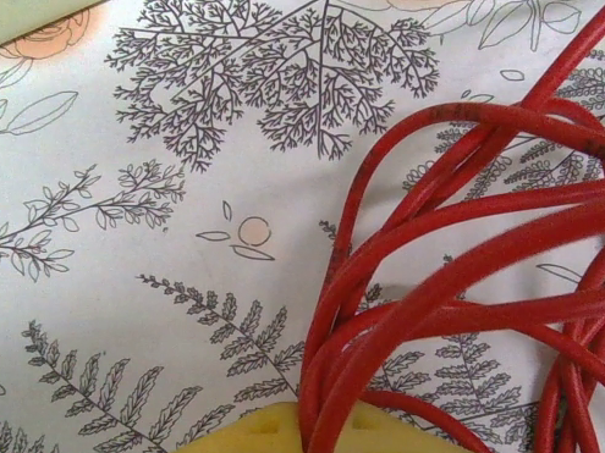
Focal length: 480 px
1. depth of point [318, 17]
Tell me briefly.
Maybe 5.0 inches.
2. How far from point [367, 64] is point [144, 395]? Tell me briefly.
Best guess: 3.7 inches.
3. Would you say point [171, 371] lies more than 6 inches from where the camera is? Answer yes or no.
No
4. Ranking point [131, 397] and point [73, 20] by distance from the camera, which comes out farther? Answer in a sentence.
Point [73, 20] is farther.
5. What is the distance between the camera and point [144, 395]? Answer in a sentence.
It's about 4.0 inches away.
6. Measure how far point [171, 371] and point [318, 17] are from each other. Answer in a sentence.
My estimate is 3.7 inches.
7. the depth at point [194, 210]? Answer in a sentence.
The depth is 4.4 inches.
